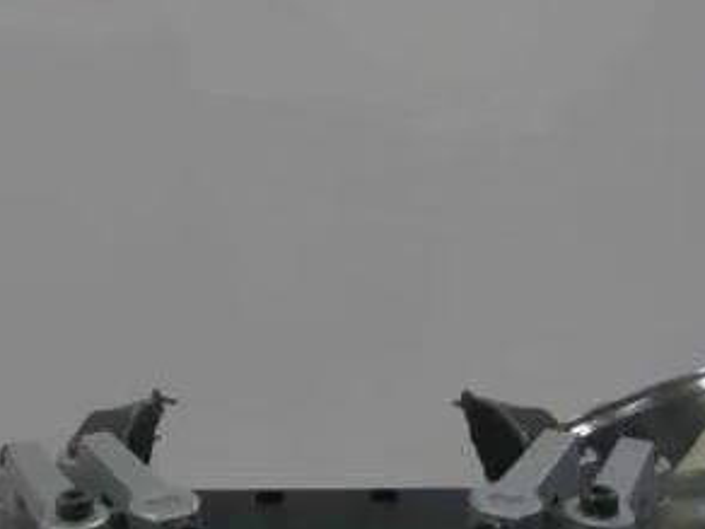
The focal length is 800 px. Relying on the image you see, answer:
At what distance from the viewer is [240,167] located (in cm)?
64.3

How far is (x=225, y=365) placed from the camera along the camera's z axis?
635 mm

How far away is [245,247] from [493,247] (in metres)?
0.22

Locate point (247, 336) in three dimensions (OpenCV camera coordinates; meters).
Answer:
(-0.086, 0.058, 0.641)

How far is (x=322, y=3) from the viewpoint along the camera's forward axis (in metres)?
0.67

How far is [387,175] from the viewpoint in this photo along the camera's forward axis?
2.233ft

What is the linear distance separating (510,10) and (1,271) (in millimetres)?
492

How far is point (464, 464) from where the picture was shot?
26.99 inches

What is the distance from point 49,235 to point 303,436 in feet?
0.84

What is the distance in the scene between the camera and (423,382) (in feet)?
2.23

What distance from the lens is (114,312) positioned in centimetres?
60.9

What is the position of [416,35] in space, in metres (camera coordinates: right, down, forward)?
(0.054, -0.200, 0.693)

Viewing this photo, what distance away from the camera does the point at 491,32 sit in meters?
0.72

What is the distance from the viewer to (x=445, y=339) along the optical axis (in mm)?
690

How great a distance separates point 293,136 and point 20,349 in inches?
10.83

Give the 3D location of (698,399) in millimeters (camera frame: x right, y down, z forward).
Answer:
(211, 82, 515)

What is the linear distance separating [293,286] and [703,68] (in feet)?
1.48

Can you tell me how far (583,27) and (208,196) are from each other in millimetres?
382
